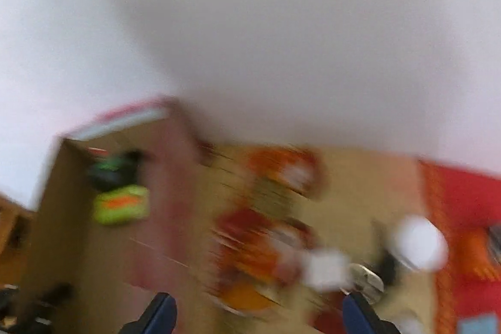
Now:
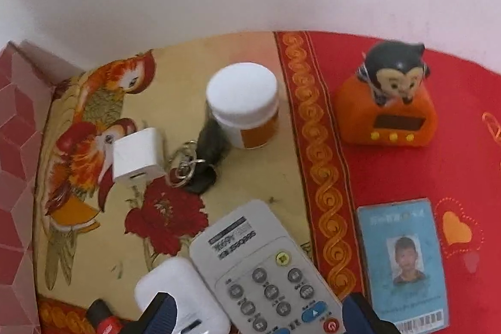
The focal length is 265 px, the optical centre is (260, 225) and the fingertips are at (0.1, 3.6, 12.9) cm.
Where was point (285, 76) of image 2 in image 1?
[428, 211]
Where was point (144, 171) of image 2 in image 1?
[334, 284]
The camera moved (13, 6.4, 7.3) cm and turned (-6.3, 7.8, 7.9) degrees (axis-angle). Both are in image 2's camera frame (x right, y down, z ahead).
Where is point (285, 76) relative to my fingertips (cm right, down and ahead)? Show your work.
In image 1: (428, 211)
Lens distortion: too large to triangulate
Depth: about 20.7 cm
Right of the camera: about 2.2 cm
Down from the camera: about -13.2 cm
From the fingertips = (right, down, depth) - fingertips = (2.2, -13.2, 20.7) - (0.1, 3.6, 12.9) = (2.1, -16.8, 7.8) cm
Between the fingers? no
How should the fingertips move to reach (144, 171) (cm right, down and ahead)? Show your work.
In image 1: (334, 284)
Lens distortion: too large to triangulate
Depth: about 18.5 cm
Right of the camera: about -8.8 cm
Down from the camera: about -4.1 cm
From the fingertips = (right, down, depth) - fingertips = (-8.8, -4.1, 18.5) - (0.1, 3.6, 12.9) = (-8.9, -7.7, 5.6) cm
Between the fingers? no
